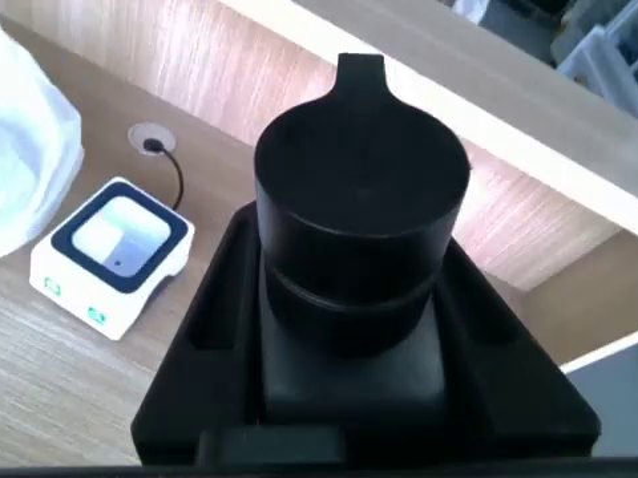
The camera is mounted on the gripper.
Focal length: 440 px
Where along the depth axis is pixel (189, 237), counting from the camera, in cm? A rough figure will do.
39 centimeters
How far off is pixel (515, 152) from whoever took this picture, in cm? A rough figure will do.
34 centimeters
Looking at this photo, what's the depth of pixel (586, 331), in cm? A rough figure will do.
55 centimeters
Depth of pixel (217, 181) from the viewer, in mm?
545 millimeters
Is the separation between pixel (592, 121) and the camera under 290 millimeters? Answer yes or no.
no
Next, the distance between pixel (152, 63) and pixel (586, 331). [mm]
650 millimeters
